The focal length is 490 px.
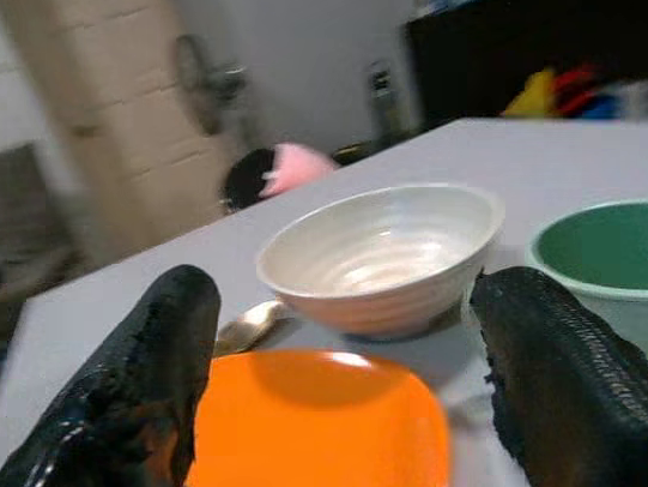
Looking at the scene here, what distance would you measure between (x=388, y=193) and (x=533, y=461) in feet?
1.030

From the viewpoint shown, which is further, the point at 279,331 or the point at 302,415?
the point at 279,331

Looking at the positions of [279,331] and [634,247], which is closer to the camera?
[634,247]

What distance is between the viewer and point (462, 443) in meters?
0.228

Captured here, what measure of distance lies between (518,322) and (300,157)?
3.213 ft

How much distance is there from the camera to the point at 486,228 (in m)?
0.304

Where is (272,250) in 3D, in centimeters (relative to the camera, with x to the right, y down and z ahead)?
(-3.8, 0.5, 35.7)

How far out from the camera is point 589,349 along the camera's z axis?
0.067 meters

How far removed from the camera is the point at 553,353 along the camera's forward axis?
0.232 ft

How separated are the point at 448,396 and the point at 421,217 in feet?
0.480

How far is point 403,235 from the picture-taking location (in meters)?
0.371

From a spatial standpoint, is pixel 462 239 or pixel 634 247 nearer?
pixel 634 247

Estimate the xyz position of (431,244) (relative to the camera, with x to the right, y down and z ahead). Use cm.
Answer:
(7.8, 0.0, 35.2)

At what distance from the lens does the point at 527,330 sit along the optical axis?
78 mm

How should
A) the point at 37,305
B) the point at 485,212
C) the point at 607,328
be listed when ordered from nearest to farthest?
the point at 607,328 → the point at 485,212 → the point at 37,305

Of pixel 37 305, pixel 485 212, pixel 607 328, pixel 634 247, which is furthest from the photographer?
pixel 37 305

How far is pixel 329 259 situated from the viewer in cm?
37.6

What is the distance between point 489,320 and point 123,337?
63mm

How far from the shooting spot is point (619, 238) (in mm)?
233

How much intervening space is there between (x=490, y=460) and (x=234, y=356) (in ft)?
0.565

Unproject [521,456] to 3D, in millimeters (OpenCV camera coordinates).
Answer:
(32, 34, 79)

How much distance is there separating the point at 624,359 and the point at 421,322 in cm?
21.8

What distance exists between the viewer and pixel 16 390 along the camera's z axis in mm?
426
